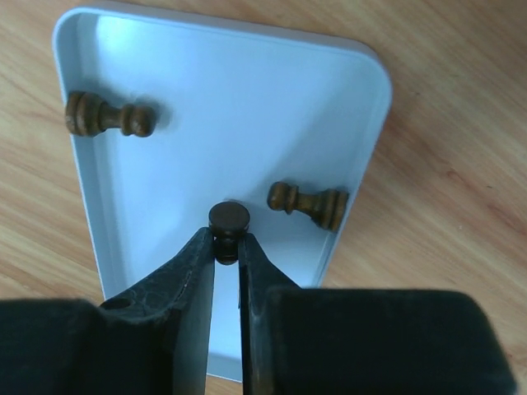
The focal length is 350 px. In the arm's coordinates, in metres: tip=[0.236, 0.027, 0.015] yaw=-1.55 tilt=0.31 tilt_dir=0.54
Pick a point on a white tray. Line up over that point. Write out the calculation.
White tray: pixel (268, 96)
Where the gripper would land: (226, 238)
Error right in the image ≈ 0.016 m
Error up in the image ≈ 0.062 m
Image right, in the arm's axes = (cos(yaw), sin(yaw)) = (cos(-1.55), sin(-1.55)) = (0.021, -1.000)
Image up, in the arm's axes = (-sin(yaw), cos(yaw)) = (1.000, 0.021)
Move = error right × image right + error up × image up = 0.016 × (0.021, -1.000) + 0.062 × (1.000, 0.021) = (0.062, -0.015) m
New position = tip + move = (0.236, 0.027) + (0.062, -0.015) = (0.298, 0.012) m
Distance to move = √(0.062² + (-0.015)²) = 0.064 m
Lined up already (within 0.02 m)? 0.064 ≥ 0.02, so no
